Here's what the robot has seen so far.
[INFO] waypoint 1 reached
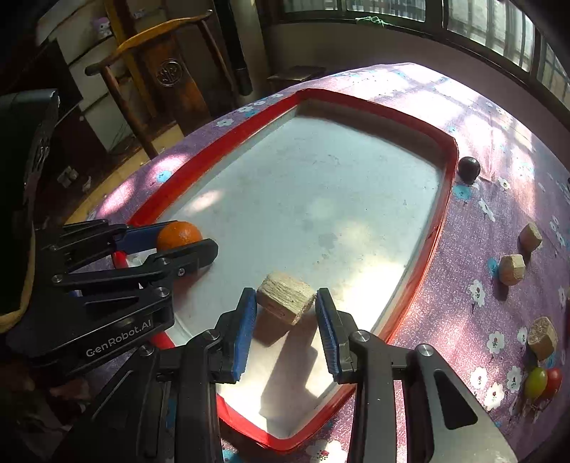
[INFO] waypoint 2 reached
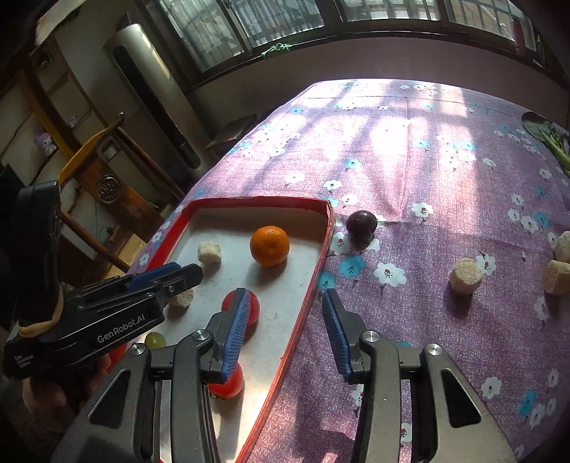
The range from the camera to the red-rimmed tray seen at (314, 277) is 0.154 meters.
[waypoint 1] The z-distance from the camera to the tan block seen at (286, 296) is 0.112 meters.
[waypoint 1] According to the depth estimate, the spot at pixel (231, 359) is 0.070 meters from the camera.
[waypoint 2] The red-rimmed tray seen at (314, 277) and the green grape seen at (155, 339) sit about 0.171 meters from each other.
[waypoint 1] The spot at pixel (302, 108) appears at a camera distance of 0.253 meters.
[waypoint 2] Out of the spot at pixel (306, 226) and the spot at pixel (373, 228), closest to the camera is the spot at pixel (373, 228).
